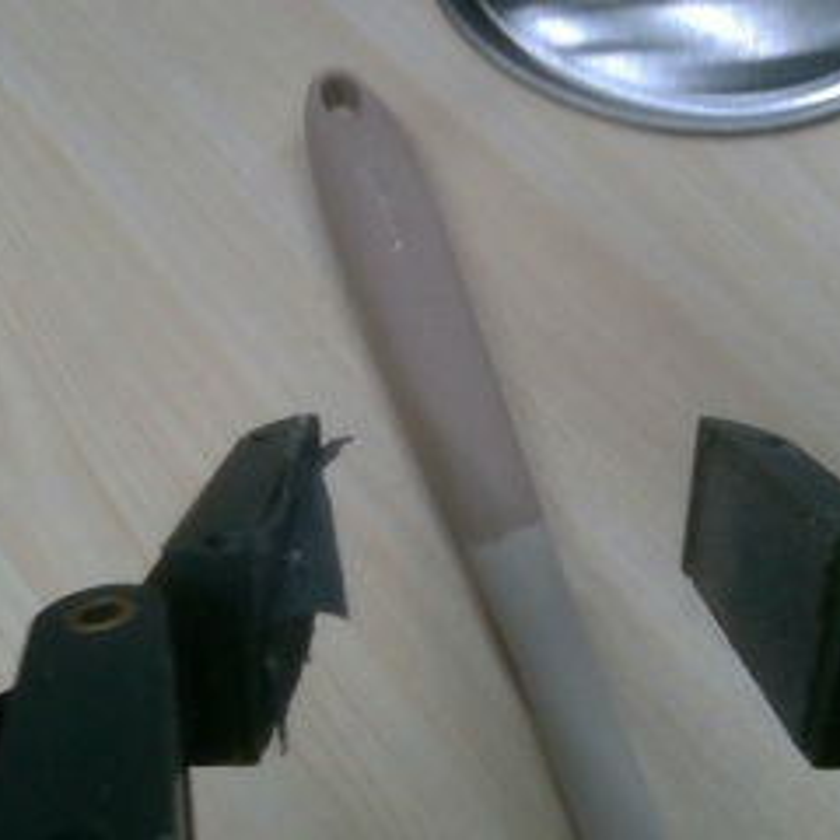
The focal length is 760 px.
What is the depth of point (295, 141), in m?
0.18
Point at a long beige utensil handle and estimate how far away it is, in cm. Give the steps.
Location: (425, 306)
Opposite edges: (425, 480), (520, 445)
Apparent size = √((520 - 425)² + (480 - 445)²) = 101 px
True size ≈ 2.0 cm
Distance = focal length × true size / apparent size = 760 × 2.0 / 101 = 15.0 cm
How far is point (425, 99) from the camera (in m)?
0.19
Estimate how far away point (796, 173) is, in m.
0.18
